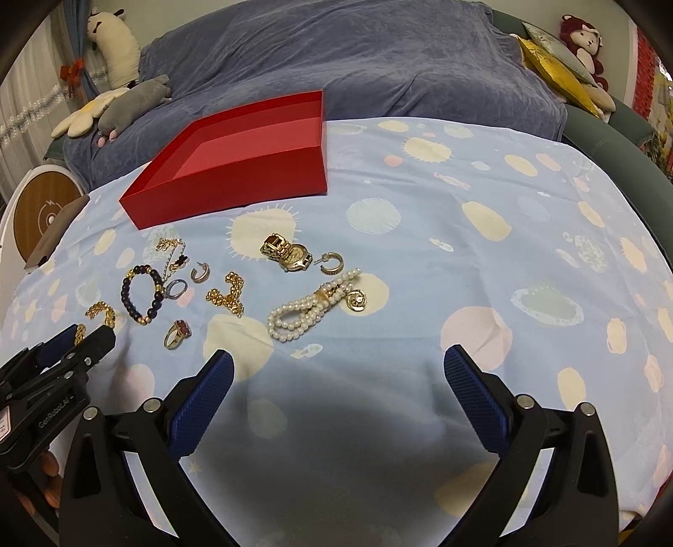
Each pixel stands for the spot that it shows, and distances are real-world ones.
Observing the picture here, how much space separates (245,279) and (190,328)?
5.6cm

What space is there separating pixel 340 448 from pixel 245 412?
5.7cm

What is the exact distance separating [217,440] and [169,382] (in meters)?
0.054

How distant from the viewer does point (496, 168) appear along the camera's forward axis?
25.7cm

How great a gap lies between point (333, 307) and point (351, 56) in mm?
1126

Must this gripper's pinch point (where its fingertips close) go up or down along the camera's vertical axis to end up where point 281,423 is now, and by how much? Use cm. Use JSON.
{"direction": "down", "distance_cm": 4.4}

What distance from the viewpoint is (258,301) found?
0.172 meters

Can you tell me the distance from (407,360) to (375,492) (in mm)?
77

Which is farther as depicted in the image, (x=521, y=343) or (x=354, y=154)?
(x=354, y=154)

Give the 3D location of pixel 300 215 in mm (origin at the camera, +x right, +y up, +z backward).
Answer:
(-31, 51, -222)

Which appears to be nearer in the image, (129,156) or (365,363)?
(365,363)

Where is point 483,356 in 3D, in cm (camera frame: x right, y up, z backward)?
(8.8, -5.0, -13.2)

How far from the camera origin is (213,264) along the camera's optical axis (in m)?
0.198

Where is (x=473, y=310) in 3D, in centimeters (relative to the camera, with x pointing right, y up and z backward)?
(8.9, -2.4, -15.2)

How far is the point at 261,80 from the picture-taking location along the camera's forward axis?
2.338 feet

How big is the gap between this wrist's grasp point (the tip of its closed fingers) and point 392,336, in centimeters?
3.7

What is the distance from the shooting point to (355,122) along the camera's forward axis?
360 millimetres

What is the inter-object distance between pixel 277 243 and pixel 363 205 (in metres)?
0.085

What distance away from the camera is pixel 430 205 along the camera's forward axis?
215 mm

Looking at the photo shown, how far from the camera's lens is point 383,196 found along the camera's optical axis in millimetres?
231

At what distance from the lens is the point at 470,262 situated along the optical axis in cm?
17.4

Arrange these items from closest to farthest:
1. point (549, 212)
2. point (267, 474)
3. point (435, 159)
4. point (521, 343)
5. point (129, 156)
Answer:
point (267, 474) → point (521, 343) → point (549, 212) → point (435, 159) → point (129, 156)

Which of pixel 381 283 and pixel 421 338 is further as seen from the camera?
pixel 381 283

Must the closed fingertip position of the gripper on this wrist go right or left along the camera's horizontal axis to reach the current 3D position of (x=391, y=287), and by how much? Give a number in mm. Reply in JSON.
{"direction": "right", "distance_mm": 35}

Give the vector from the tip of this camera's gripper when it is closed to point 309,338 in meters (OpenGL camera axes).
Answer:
(-0.018, -0.003, -0.023)

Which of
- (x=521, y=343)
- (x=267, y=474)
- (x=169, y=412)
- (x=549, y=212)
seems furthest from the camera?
(x=549, y=212)

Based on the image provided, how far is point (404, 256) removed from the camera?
18.5 centimetres
